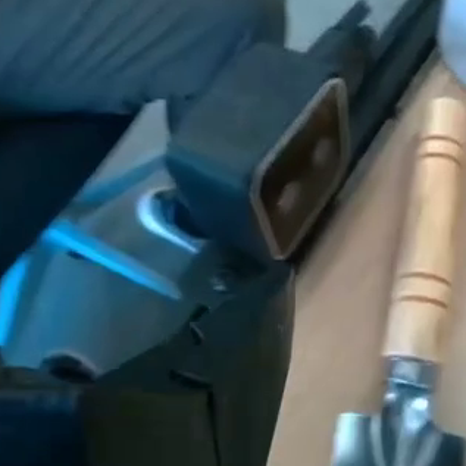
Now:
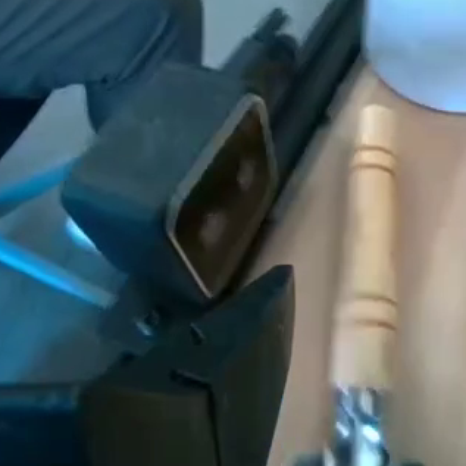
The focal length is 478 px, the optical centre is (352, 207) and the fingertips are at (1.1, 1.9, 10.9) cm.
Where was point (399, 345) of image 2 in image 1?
[451, 321]
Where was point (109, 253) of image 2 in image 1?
[197, 213]
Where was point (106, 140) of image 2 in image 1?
[203, 110]
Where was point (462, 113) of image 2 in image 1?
out of view
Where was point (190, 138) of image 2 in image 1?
[278, 113]
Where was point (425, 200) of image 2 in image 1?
out of view
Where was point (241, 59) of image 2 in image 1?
[324, 46]
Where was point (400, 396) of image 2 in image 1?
[448, 368]
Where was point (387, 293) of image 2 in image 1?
[441, 273]
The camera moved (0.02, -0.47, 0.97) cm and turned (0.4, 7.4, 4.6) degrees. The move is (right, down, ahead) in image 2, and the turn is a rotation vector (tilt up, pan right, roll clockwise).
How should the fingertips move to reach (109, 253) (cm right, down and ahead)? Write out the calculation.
Same point in image 1: (197, 213)
Lens distortion: small
Without the rotation = (197, 213) rotated by (-0.4, -7.4, -4.6) degrees = (127, 232)
Parallax in y = 232 - 253 = -21 px
Pixels from centre = 232 - 207 = 25 px
Depth = (focal length * move down - pixels from centre * move ahead) / parallax = (478 * (-0.47) - 25 * 0.97) / (-21) = (-224.66 - 24.25) / (-21) = -248.91 / (-21) = 11.9 cm
Right of the camera = (x - centre x) * depth / focal length = (109 - 352) * 11.9 / 478 = -6.0 cm
Down from the camera = (y - centre y) * depth / focal length = (253 - 207) * 11.9 / 478 = 1.1 cm
From the fingertips = (right, down, depth) - fingertips = (-6.0, 1.1, 11.9) - (1.1, 1.9, 10.9) = (-7.1, -0.8, 1.0) cm
Would closing now pinch that exact spot? no
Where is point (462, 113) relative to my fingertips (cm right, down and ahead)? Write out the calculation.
Same point in image 1: out of view, so can't triangulate
Estimated depth: about 18.8 cm
Right of the camera = (x - centre x) * depth / focal length = (462 - 352) * 18.8 / 478 = 4.3 cm
Down from the camera = (y - centre y) * depth / focal length = (113 - 207) * 18.8 / 478 = -3.7 cm
From the fingertips = (right, down, depth) - fingertips = (4.3, -3.7, 18.8) - (1.1, 1.9, 10.9) = (3.2, -5.6, 7.9) cm
Would closing now pinch that exact spot? no
